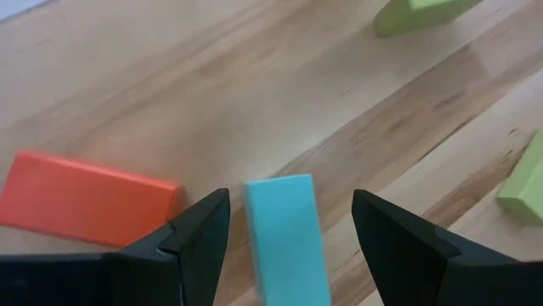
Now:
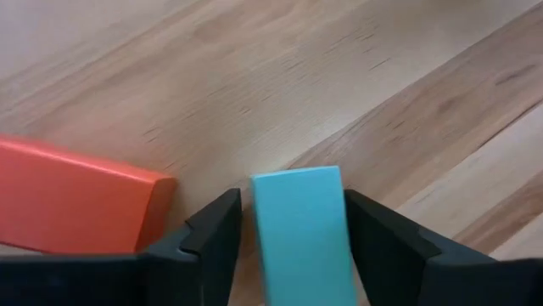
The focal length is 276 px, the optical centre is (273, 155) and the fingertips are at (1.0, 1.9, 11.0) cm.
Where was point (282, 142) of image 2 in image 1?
[269, 155]
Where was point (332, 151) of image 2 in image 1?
[308, 162]
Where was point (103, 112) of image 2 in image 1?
[125, 134]
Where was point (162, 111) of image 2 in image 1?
[174, 132]
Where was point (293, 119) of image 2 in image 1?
[278, 137]
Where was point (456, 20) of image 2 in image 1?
[403, 58]
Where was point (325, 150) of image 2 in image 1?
[303, 161]
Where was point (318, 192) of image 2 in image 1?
[296, 196]
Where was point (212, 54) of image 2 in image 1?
[214, 87]
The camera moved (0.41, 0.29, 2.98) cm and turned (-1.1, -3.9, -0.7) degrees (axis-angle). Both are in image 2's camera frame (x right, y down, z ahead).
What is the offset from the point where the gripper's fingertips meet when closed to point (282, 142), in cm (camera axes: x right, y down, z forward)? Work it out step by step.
Match in image 1: (269, 155)
Lens distortion: small
With the camera's turn undone = (269, 155) rotated by (1.1, 3.9, 0.7) degrees = (288, 150)
Shift in y = 150 - 142 = 8 px, too small to triangulate
Estimated depth ≈ 11.2 cm
Right of the camera = (x - centre x) * depth / focal length = (282 - 273) * 11.2 / 276 = 0.4 cm
Down from the camera = (y - centre y) * depth / focal length = (142 - 155) * 11.2 / 276 = -0.5 cm
Offset = (right, down, depth) - fingertips = (0.4, -0.5, 11.2) - (1.0, 1.9, 11.0) = (-0.6, -2.4, 0.2) cm
Between the fingers? no
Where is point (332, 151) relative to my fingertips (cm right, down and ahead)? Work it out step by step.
Match in image 1: (308, 162)
Lens distortion: small
With the camera's turn undone = (308, 162) rotated by (1.1, 3.9, 0.7) degrees = (327, 157)
Shift in y = 157 - 151 = 6 px, too small to triangulate
Estimated depth ≈ 11.4 cm
Right of the camera = (x - centre x) * depth / focal length = (332 - 273) * 11.4 / 276 = 2.4 cm
Down from the camera = (y - centre y) * depth / focal length = (151 - 155) * 11.4 / 276 = -0.2 cm
Offset = (right, down, depth) - fingertips = (2.4, -0.2, 11.4) - (1.0, 1.9, 11.0) = (1.4, -2.1, 0.4) cm
Between the fingers? maybe
